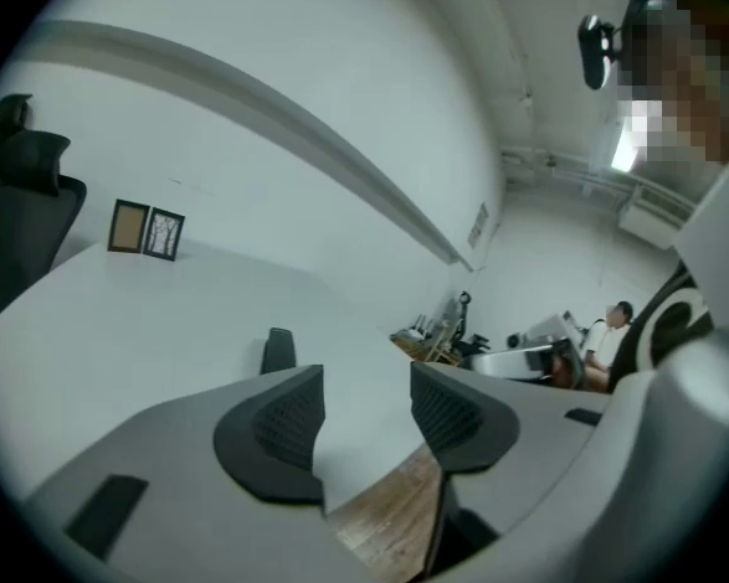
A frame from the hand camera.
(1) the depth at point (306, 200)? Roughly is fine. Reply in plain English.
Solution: Somewhere near 0.9 metres.
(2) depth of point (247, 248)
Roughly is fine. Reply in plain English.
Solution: Close to 0.8 metres.
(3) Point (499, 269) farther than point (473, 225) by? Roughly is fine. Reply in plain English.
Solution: Point (499, 269) sits 0.3 metres further back.
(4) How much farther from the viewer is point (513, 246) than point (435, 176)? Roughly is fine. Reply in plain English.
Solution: I'd say 0.8 metres.
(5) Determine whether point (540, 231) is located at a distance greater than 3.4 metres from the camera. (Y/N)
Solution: N
